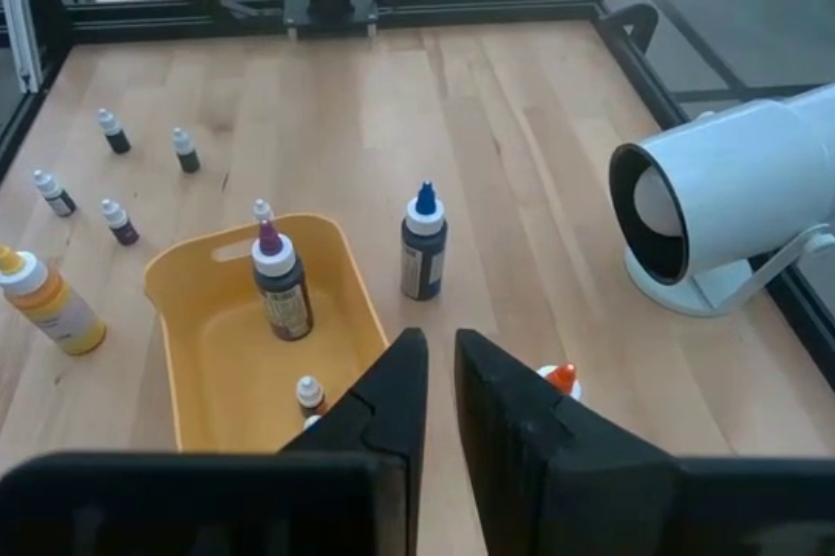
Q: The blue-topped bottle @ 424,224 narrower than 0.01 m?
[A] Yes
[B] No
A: B
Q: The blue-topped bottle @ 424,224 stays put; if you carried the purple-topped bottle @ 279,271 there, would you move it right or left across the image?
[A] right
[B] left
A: A
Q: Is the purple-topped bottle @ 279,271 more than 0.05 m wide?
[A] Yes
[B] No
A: B
